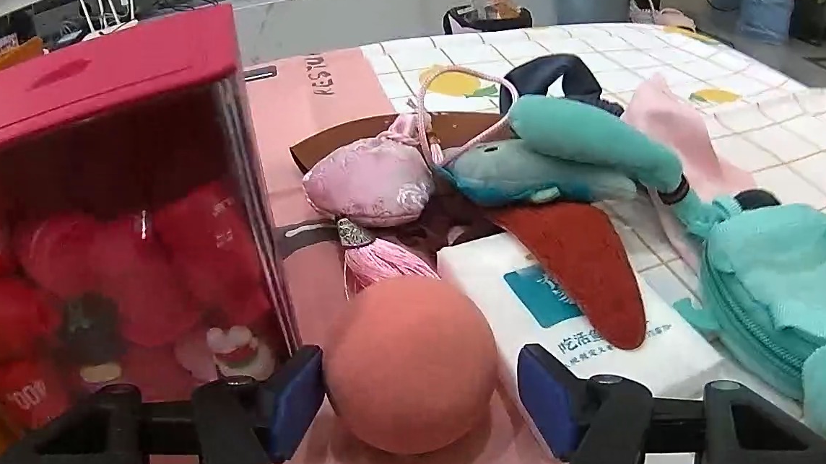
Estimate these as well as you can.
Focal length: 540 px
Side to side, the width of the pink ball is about 4.7 cm.
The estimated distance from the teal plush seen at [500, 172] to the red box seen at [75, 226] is 16.1 cm.
